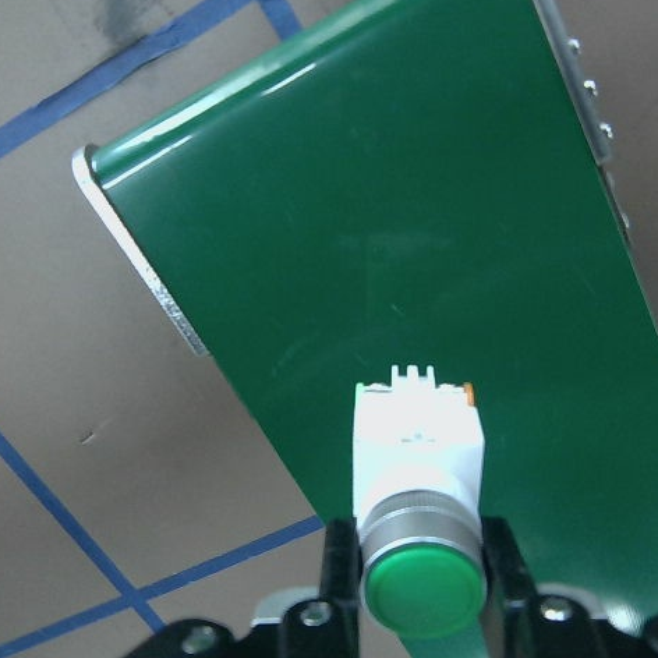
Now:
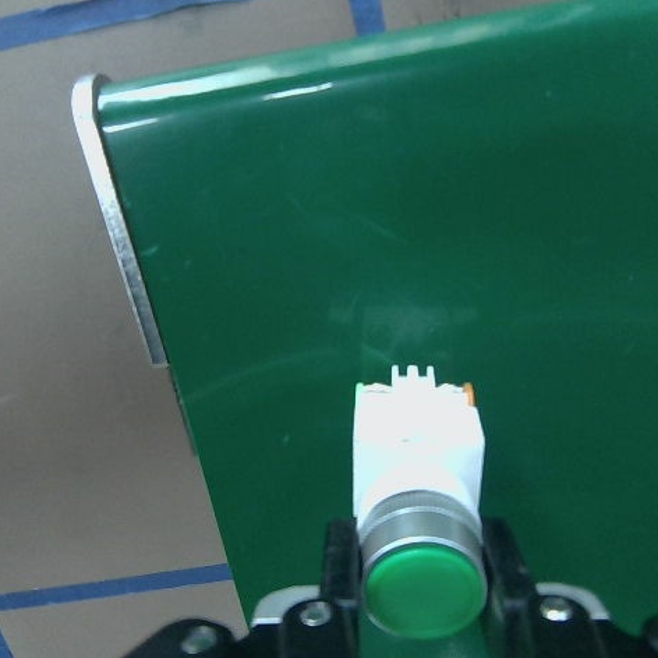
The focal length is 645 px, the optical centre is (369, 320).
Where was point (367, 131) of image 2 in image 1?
[297, 124]
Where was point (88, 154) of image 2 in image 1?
[99, 210]
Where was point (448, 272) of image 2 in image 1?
[398, 214]
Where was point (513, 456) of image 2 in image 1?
[503, 347]
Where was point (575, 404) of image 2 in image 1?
[538, 290]
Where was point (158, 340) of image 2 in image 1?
[195, 335]
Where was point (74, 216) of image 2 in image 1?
[110, 262]
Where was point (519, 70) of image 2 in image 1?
[399, 37]
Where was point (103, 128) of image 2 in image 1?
[103, 186]
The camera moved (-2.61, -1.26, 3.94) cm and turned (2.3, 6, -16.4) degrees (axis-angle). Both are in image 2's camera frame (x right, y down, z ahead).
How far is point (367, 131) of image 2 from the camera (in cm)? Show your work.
Same point in image 1: (297, 124)
Lens distortion: small
Corrected for the turn = (297, 124) rotated by (-2.3, -6, 16.4) degrees = (285, 127)
Parallax in x = 285 - 367 = -82 px
Pixels from centre = 285 - 369 = -84 px
Depth = (focal length * move right - pixels from centre * move ahead) / parallax = (645 * (-2.61) - (-84) * 3.94) / (-82) = (-1683.45 - (-330.96)) / (-82) = -1352.49 / (-82) = 16.5 cm
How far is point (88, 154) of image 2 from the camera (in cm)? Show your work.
Same point in image 1: (99, 210)
Lens distortion: small
Corrected for the turn = (99, 210) rotated by (-2.3, -6, 16.4) degrees = (60, 147)
Parallax in x = 60 - 88 = -28 px
Pixels from centre = 60 - 369 = -309 px
Depth = (focal length * move right - pixels from centre * move ahead) / parallax = (645 * (-2.61) - (-309) * 3.94) / (-28) = (-1683.45 - (-1217.46)) / (-28) = -465.99 / (-28) = 16.6 cm
